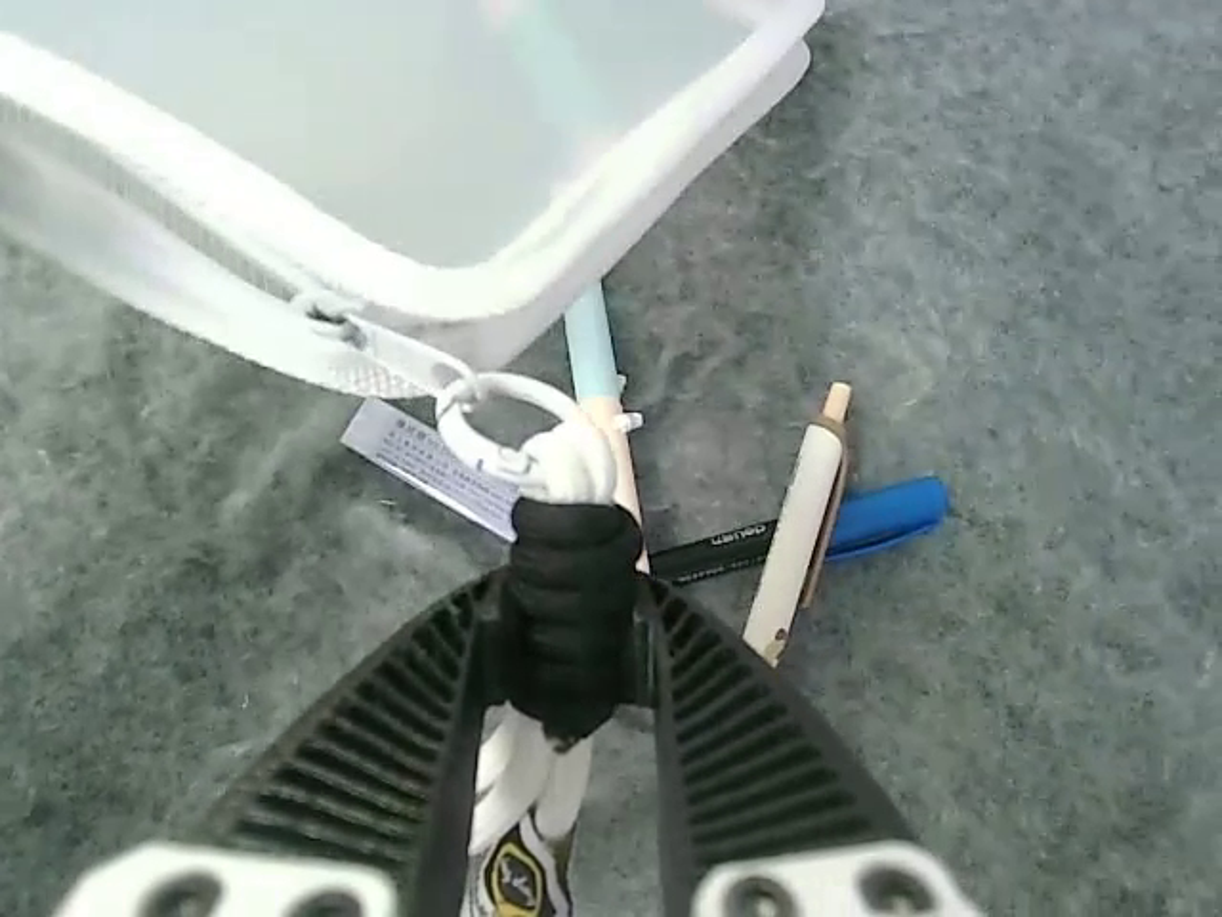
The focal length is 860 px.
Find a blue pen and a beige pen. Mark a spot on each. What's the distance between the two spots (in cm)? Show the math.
Blue pen: pixel (883, 518), depth ≈ 23.7 cm
Beige pen: pixel (800, 518), depth ≈ 22.5 cm
Gap across the image ≈ 2.5 cm
Depth gap = 23.7 − 22.5 = 1.2 cm
Total distance = √(gap across the image² + depth gap²) = √(2.5² + 1.2²) = 2.8 cm
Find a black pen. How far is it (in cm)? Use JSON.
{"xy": [707, 554], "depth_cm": 23.4}
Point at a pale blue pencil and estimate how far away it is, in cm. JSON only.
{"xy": [589, 344], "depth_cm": 24.1}
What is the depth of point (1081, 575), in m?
0.242
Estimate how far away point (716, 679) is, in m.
0.106
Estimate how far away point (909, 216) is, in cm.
26.8
